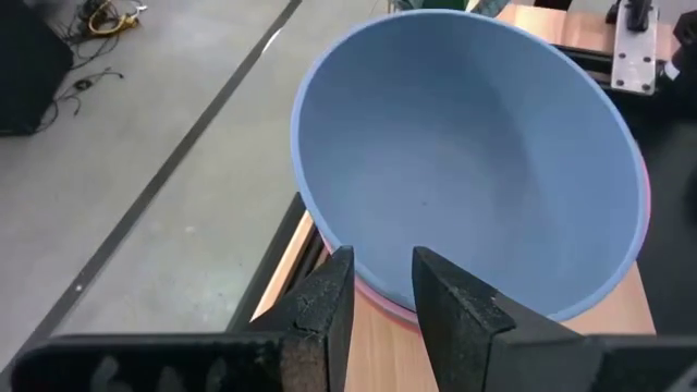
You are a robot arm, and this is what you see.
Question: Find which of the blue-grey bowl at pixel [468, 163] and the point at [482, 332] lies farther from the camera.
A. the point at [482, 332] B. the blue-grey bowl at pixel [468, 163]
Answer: B. the blue-grey bowl at pixel [468, 163]

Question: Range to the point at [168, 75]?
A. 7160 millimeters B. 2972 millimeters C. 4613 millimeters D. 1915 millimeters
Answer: D. 1915 millimeters

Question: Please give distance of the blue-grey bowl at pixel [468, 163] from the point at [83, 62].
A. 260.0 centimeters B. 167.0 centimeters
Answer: A. 260.0 centimeters

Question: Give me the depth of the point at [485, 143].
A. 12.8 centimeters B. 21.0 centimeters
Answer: B. 21.0 centimeters

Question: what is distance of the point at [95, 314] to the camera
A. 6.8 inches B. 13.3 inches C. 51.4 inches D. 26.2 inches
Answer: C. 51.4 inches

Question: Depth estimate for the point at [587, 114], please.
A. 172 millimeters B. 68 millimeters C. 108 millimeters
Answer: A. 172 millimeters

